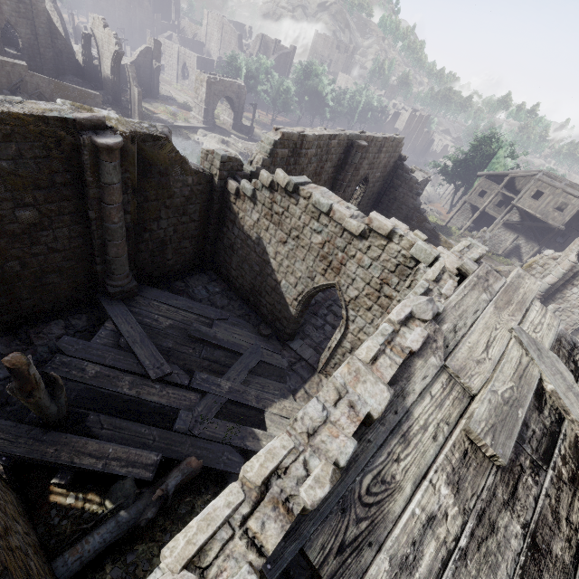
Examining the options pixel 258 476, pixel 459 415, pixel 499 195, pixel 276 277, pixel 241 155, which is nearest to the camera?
pixel 258 476

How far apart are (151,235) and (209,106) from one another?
39.3m

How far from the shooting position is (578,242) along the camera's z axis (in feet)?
64.8

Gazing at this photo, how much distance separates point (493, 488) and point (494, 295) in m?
3.97

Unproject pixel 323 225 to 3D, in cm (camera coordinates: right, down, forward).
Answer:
(113, -213, 967)

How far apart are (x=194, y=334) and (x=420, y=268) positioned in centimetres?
824

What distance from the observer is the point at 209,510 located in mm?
2506

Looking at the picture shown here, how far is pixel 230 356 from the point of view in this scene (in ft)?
37.1

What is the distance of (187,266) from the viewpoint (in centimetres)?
1398

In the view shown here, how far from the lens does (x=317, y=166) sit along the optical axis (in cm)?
1675

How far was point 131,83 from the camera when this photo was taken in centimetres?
3303

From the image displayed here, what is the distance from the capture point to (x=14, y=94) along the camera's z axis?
87.5ft

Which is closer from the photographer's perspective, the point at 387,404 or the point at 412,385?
the point at 387,404

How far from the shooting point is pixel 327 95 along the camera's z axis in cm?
6431

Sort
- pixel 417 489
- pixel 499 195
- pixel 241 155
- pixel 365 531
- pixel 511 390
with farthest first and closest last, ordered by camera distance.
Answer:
pixel 241 155, pixel 499 195, pixel 511 390, pixel 417 489, pixel 365 531

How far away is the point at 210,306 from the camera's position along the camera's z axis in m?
13.2

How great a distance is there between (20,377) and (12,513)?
2284 millimetres

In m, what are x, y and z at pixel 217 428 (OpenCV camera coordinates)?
(-2.23, 4.31, 8.98)

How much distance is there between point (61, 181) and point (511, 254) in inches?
1622

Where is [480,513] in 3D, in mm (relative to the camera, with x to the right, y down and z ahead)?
(2552, 2986, 3861)

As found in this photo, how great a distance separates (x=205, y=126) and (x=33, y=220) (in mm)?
41037

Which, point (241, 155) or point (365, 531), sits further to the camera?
point (241, 155)

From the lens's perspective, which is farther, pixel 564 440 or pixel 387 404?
pixel 564 440
